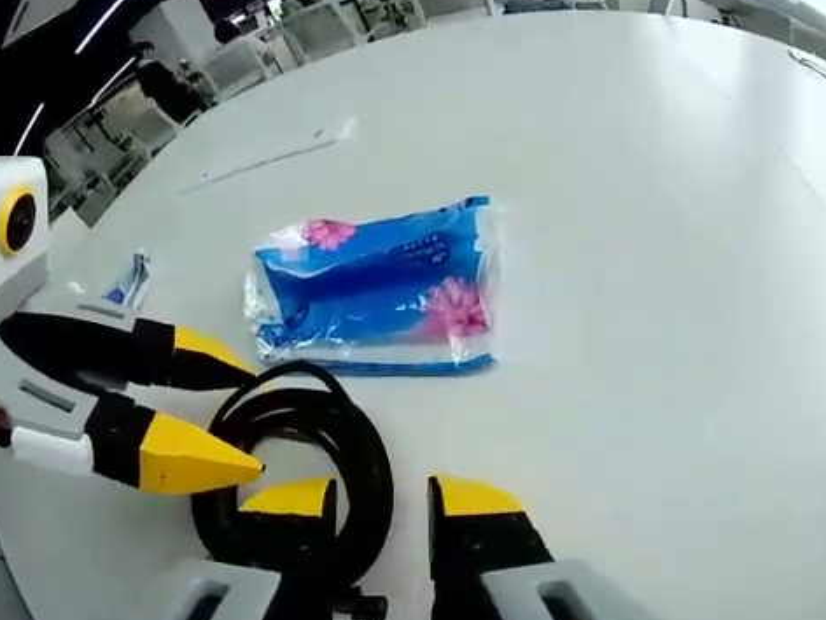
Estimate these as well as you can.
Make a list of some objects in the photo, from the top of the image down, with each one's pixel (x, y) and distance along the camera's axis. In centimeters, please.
- white office chair: [321, 30]; 185.0 cm
- white office chair: [237, 65]; 227.9 cm
- white office chair: [130, 112]; 386.6 cm
- small blue packet: [130, 288]; 36.1 cm
- clear plastic wrapper: [412, 293]; 17.9 cm

